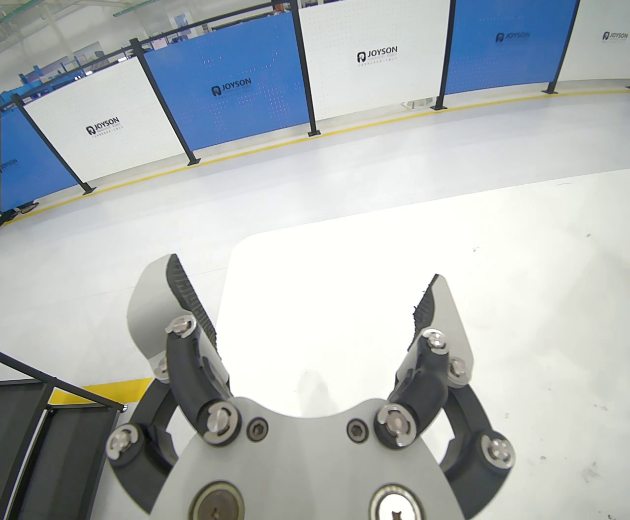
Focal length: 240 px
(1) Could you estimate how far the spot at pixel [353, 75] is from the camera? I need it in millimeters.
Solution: 2257 mm
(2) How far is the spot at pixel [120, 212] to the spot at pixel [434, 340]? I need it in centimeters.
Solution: 262.7 cm
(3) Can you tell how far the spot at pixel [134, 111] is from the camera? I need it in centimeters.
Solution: 201.8 cm
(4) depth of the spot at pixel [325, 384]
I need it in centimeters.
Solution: 25.2 cm
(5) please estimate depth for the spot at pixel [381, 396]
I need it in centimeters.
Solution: 23.5 cm
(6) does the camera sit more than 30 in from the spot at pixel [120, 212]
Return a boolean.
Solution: true
